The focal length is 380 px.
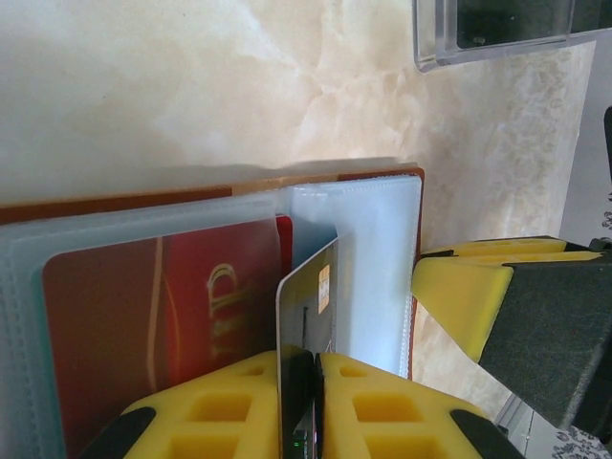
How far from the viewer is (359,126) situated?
0.408 ft

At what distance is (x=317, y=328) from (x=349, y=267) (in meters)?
0.033

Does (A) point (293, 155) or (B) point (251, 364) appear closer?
(B) point (251, 364)

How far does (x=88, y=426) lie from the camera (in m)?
0.064

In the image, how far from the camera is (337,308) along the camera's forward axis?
0.402 ft

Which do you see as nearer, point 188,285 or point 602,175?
point 188,285

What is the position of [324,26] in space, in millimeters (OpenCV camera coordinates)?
(7, -58, 105)

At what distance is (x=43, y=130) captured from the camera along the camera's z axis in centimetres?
6.2

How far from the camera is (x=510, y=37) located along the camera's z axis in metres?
0.138

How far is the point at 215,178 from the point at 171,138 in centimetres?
1.4

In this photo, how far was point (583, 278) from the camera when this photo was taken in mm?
117

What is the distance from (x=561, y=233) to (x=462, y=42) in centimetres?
48.7

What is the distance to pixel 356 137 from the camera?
125 mm

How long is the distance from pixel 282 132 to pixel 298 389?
0.211ft

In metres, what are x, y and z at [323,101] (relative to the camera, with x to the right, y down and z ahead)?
(0.007, -0.038, 0.110)

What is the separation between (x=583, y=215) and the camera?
1.652ft

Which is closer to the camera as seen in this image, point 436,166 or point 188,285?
point 188,285

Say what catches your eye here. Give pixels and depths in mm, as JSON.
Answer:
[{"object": "dark grey card", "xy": [311, 296], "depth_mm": 90}, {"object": "red card", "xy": [163, 325], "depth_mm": 71}]
